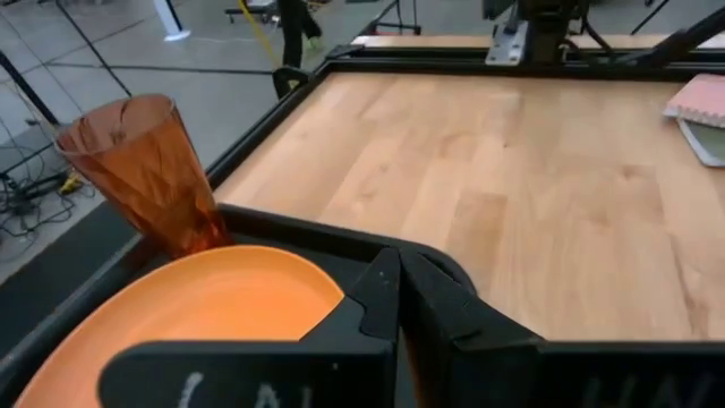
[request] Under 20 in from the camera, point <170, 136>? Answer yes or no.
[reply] Yes.
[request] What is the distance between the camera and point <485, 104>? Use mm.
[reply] It's roughly 555 mm from the lens.
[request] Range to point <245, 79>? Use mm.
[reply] The camera is 3187 mm from point <245, 79>.
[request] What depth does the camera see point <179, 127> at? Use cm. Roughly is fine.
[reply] It's roughly 30 cm from the lens.
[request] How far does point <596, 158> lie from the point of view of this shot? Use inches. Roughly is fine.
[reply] The depth is 17 in.
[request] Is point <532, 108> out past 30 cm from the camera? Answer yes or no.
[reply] Yes.
